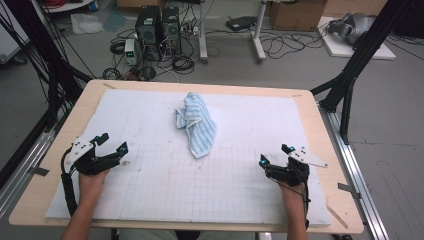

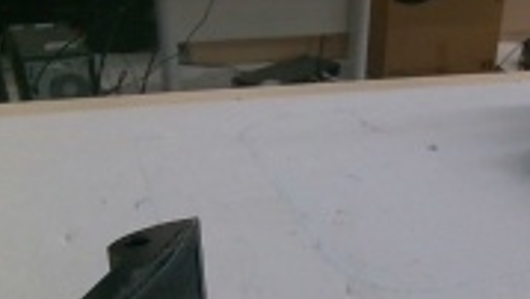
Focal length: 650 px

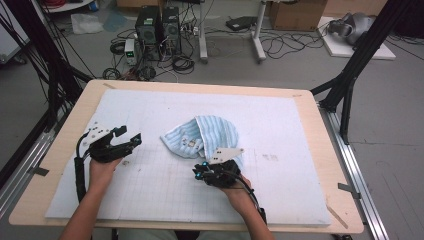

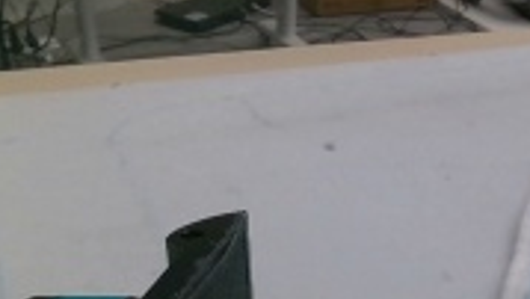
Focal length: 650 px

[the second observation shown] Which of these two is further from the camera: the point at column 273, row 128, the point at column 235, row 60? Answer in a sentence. The point at column 235, row 60 lies farther out.
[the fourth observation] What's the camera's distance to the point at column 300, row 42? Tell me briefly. Around 2.07 meters.
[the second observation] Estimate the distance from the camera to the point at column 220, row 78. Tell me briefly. Looks like 2.46 meters.
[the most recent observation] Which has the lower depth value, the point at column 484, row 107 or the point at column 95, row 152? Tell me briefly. Looks like the point at column 95, row 152.
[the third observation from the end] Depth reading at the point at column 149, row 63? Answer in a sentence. I'd estimate 2.32 meters.
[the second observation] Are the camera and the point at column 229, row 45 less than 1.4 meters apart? No
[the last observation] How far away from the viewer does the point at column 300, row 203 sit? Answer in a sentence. The point at column 300, row 203 sits about 0.27 meters away.
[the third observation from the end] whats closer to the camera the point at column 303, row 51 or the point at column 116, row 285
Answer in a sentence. I'd say the point at column 116, row 285.
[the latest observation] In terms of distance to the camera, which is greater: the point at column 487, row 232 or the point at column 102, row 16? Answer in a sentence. The point at column 102, row 16 is the farther one.
